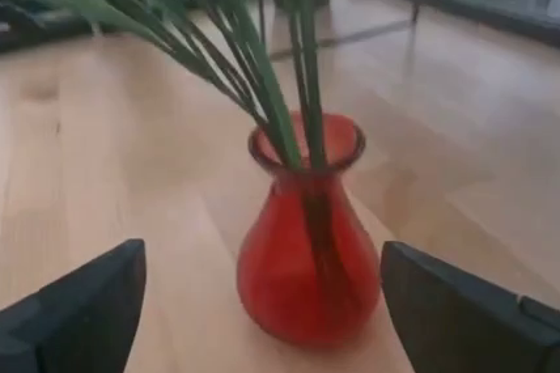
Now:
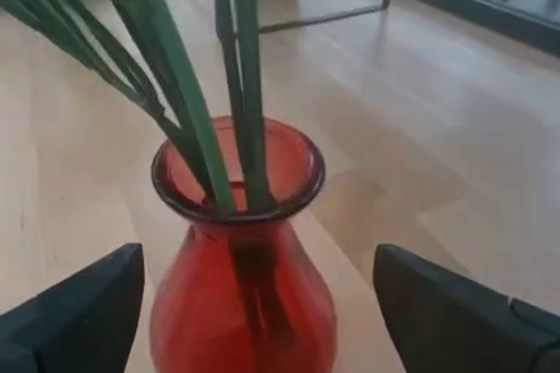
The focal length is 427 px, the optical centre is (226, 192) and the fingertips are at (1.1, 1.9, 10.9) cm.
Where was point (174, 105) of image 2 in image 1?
[262, 102]
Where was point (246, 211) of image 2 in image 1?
[311, 169]
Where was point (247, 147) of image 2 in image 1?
[311, 126]
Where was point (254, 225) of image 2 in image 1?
[317, 179]
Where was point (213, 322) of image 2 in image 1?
[288, 259]
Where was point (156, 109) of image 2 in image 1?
[249, 106]
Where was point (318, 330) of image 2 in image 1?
[365, 272]
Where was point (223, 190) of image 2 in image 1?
[295, 156]
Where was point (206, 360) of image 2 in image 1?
[281, 292]
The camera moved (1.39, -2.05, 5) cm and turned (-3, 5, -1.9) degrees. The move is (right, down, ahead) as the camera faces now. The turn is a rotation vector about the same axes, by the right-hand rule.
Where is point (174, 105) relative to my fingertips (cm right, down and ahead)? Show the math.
In image 1: (262, 102)
Lens distortion: small
Corrected for the turn = (262, 102) rotated by (3, -5, 1.9) degrees = (228, 79)
Disparity in x = 228 - 174 = 54 px
Pixels from centre = 228 - 226 = 2 px
Depth = (focal length * move right - pixels from centre * move ahead) / disparity = (427 * 1.39 - 2 * 5) / 54 = (593.53 - 10) / 54 = 583.53 / 54 = 10.8 cm
Right of the camera = (x - centre x) * depth / focal length = (174 - 226) * 10.8 / 427 = -1.3 cm
Down from the camera = (y - centre y) * depth / focal length = (105 - 192) * 10.8 / 427 = -2.2 cm
Offset = (right, down, depth) - fingertips = (-1.3, -2.2, 10.8) - (1.1, 1.9, 10.9) = (-2.4, -4.1, -0.1) cm
Would closing now pinch that exact spot? no
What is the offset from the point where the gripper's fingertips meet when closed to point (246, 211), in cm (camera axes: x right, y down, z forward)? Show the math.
In image 1: (311, 169)
Lens distortion: small
Corrected for the turn = (311, 169) rotated by (3, -5, 1.9) degrees = (274, 149)
Disparity in y = 149 - 211 = -62 px
Pixels from centre = 149 - 192 = -43 px
Depth = (focal length * move down - pixels from centre * move ahead) / disparity = (427 * (-2.05) - (-43) * 5) / (-62) = (-875.35 - (-215)) / (-62) = -660.35 / (-62) = 10.7 cm
Right of the camera = (x - centre x) * depth / focal length = (246 - 226) * 10.7 / 427 = 0.5 cm
Down from the camera = (y - centre y) * depth / focal length = (211 - 192) * 10.7 / 427 = 0.5 cm
Offset = (right, down, depth) - fingertips = (0.5, 0.5, 10.7) - (1.1, 1.9, 10.9) = (-0.6, -1.4, -0.2) cm
Would closing now pinch that exact spot? maybe
